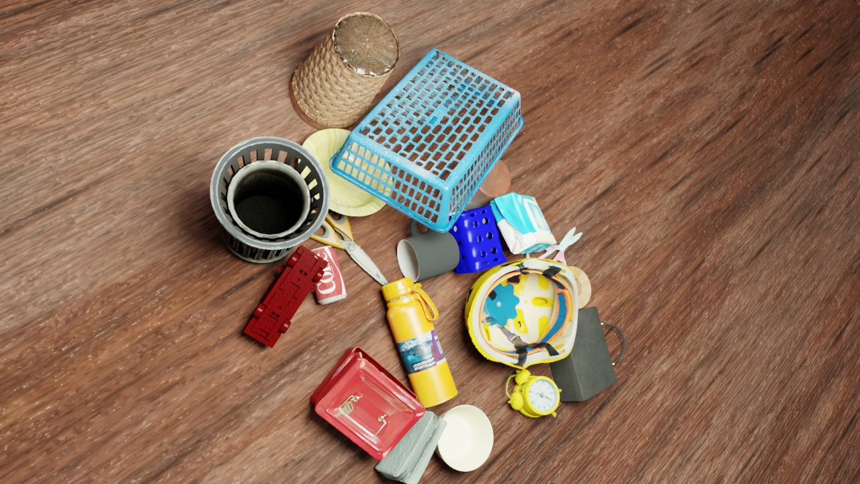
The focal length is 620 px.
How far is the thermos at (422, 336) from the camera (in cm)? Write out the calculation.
Edge pixels: (401, 278), (440, 403)
Real size across the view: about 24.2 cm
Size in pixels = sqrt((440 - 401)^2 + (403 - 278)^2) = 131 px
Depth = focal length * real size / size in pixels = 620 * 24.2 / 131 = 114.5 cm
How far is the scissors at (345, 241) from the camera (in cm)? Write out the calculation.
Edge pixels: (313, 234), (387, 283)
Real size across the view: about 16.5 cm
Size in pixels = sqrt((387 - 313)^2 + (283 - 234)^2) = 89 px
Depth = focal length * real size / size in pixels = 620 * 16.5 / 89 = 114.9 cm
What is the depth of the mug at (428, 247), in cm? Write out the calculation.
Edge pixels: (397, 251), (459, 251)
Real size across the view: about 11.9 cm
Size in pixels = 459 - 397 = 62 px
Depth = focal length * real size / size in pixels = 620 * 11.9 / 62 = 119.0 cm
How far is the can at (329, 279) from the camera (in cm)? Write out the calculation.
Edge pixels: (321, 246), (332, 302)
Real size across the view: about 10.1 cm
Size in pixels = sqrt((332 - 321)^2 + (302 - 246)^2) = 57 px
Depth = focal length * real size / size in pixels = 620 * 10.1 / 57 = 109.9 cm
